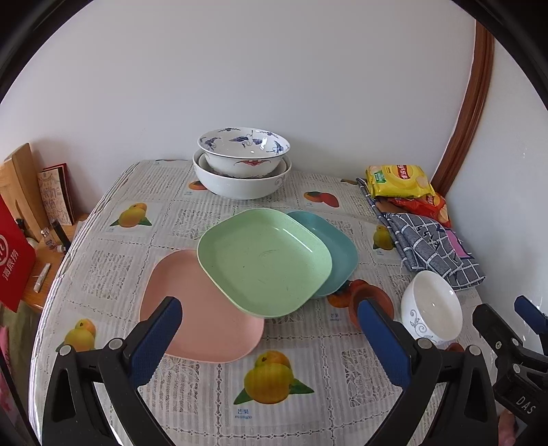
So which is further, the point at (319,285) or the point at (404,270)? the point at (404,270)
Between the point at (234,388) and the point at (131,173), what's closest to the camera? the point at (234,388)
The point at (360,378) — depth in centimeters? 20.3 centimetres
Distance from the point at (328,88) to the point at (234,388) in centimeters? 59.4 centimetres
How far off is the point at (183,238) from the point at (319,285) in centimeters? 21.2 centimetres
Compute the depth difference, the point at (328,88) minus the point at (183,238). Use centimeters. 9.3 centimetres
dist the point at (131,173) to the point at (404,270) in centimeters? 64.6 centimetres
